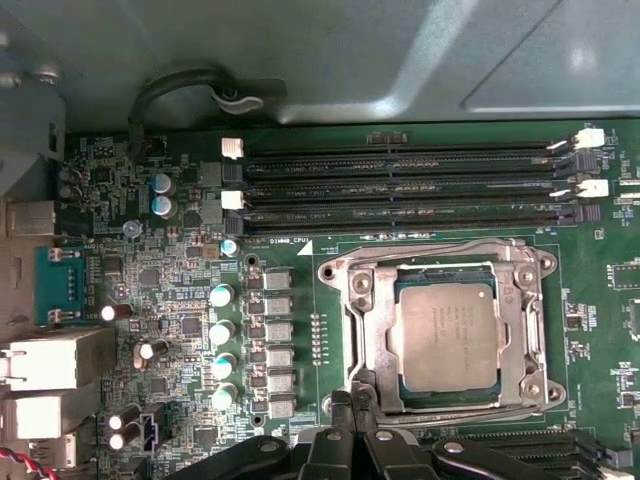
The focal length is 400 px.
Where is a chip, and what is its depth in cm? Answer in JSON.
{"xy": [446, 335], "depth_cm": 16.0}
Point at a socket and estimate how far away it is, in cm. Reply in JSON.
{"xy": [378, 325], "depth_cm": 16.0}
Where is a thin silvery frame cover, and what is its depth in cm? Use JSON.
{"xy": [515, 331], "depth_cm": 16.2}
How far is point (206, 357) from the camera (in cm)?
16.4
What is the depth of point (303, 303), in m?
0.167
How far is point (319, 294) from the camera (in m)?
0.167
